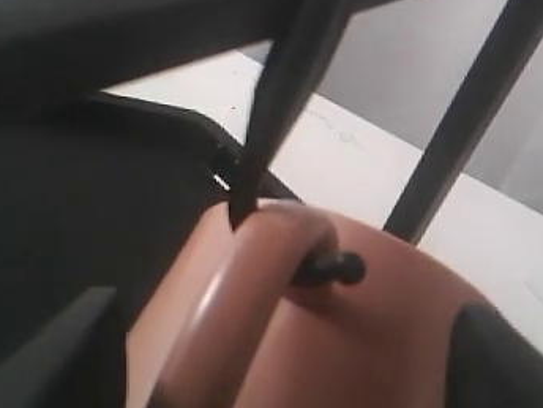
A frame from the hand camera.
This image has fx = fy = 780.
1. Pixel x=0, y=43 is how far from the camera?
A: 35.3 cm B: 77.0 cm C: 7.4 cm D: 16.2 cm
C
2. Looking at this photo, what's the depth of pixel x=319, y=370?
A: 12.4 cm B: 4.0 cm C: 2.3 cm D: 7.0 cm
A
3. So how far is pixel x=379, y=152 from pixel x=490, y=353?
A: 28.3 cm B: 52.7 cm C: 15.2 cm
B
4. Distance of pixel x=111, y=340 relative to pixel x=319, y=370?
A: 2.0 cm B: 3.4 cm C: 1.2 cm D: 5.8 cm
B
5. Check whether the distance from the camera to pixel x=308, y=383 exceeds 5.8 cm.
A: No B: Yes
B
6. Let me know the depth of pixel x=111, y=340.
A: 10.7 cm B: 6.9 cm
A
7. Can you tell if pixel x=379, y=152 is more than 110 cm away from the camera?
A: No B: Yes
A
